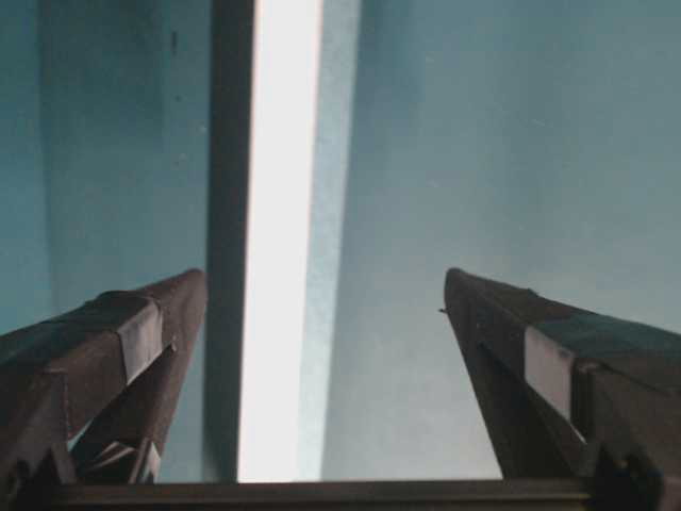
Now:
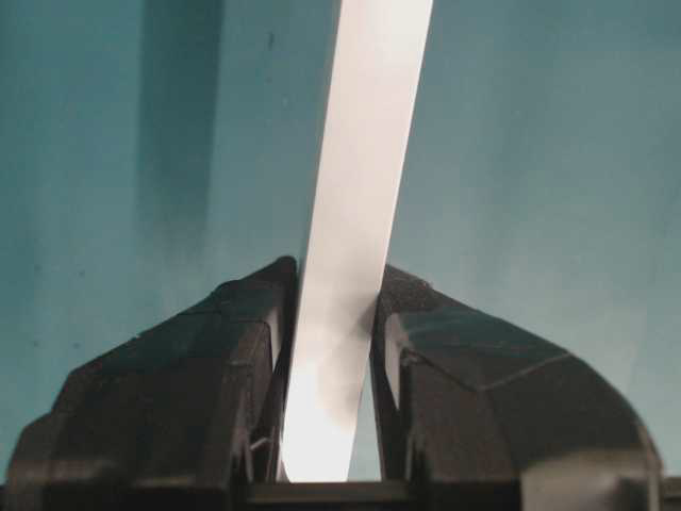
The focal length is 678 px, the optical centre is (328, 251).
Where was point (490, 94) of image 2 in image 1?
[468, 156]
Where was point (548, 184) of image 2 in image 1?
[565, 272]
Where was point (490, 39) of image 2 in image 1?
[458, 83]
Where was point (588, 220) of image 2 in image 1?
[628, 316]
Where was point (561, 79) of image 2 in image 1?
[564, 126]
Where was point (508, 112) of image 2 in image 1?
[496, 178]
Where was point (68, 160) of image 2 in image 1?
out of view
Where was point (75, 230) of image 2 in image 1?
out of view
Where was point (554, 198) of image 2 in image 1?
[576, 290]
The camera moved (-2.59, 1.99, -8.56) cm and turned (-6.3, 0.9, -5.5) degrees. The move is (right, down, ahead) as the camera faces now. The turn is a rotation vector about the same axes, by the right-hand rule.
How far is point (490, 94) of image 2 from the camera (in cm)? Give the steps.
In image 1: (468, 156)
Lens distortion: small
Without the rotation = (468, 156) rotated by (6.3, -0.9, 5.5) degrees = (472, 93)
Shift in x = 472 - 490 = -18 px
Pixels from centre = 472 - 328 = 144 px
Depth = (focal length · move right - pixels from centre · move ahead) / shift = (678 · (-2.59) - 144 · (-8.56)) / (-18) = (-1756.02 - (-1232.64)) / (-18) = -523.38 / (-18) = 29.1 cm
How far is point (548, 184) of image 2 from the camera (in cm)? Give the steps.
In image 1: (565, 272)
Lens distortion: small
Without the rotation = (565, 272) rotated by (6.3, -0.9, 5.5) degrees = (554, 220)
Shift in y = 220 - 184 = 36 px
Pixels from centre = 220 - 251 = -31 px
Depth = (focal length · move down - pixels from centre · move ahead) / shift = (678 · 1.99 - (-31) · (-8.56)) / 36 = (1349.22 - 265.36) / 36 = 1083.86 / 36 = 30.1 cm
